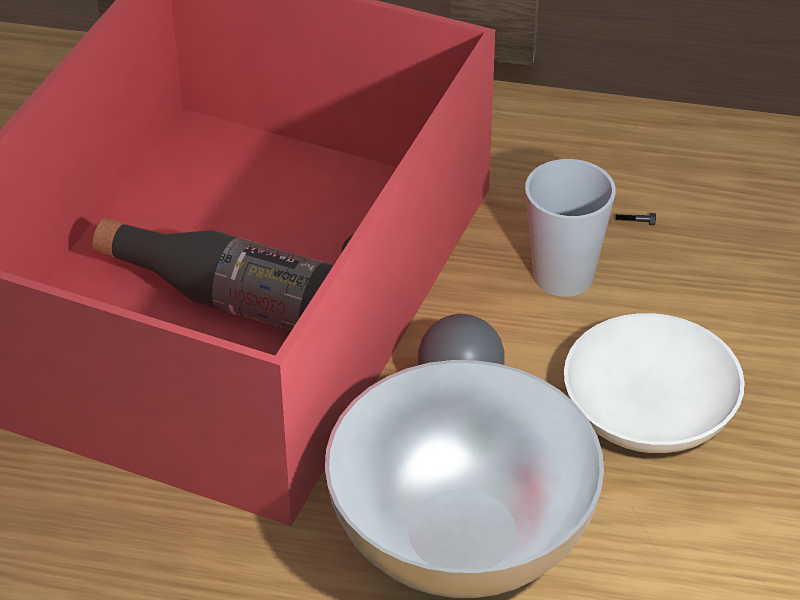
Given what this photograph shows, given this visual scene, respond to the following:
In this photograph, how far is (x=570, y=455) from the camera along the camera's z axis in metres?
1.38

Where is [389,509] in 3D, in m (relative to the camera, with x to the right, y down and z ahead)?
(-0.008, 0.152, 1.390)

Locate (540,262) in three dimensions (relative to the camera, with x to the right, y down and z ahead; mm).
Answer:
(113, -30, 1540)

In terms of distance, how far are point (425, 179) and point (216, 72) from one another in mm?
300

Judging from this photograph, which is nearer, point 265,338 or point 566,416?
point 566,416

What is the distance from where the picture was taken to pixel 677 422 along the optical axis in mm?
1455

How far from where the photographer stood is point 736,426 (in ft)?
4.78

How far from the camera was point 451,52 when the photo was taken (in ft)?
5.11

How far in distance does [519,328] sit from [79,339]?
1.223ft

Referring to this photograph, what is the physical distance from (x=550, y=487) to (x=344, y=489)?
15.1 centimetres

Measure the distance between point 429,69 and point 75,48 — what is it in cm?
28.8

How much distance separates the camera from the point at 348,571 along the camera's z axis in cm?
136.1

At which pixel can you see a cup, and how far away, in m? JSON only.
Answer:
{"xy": [562, 237], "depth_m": 1.502}

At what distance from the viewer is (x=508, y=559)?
4.469 feet

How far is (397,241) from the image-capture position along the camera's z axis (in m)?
1.44

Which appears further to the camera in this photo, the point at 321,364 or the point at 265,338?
the point at 265,338

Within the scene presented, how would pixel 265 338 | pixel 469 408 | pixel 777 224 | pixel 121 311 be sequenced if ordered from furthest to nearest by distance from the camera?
pixel 777 224, pixel 265 338, pixel 469 408, pixel 121 311

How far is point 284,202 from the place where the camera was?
1.64 meters
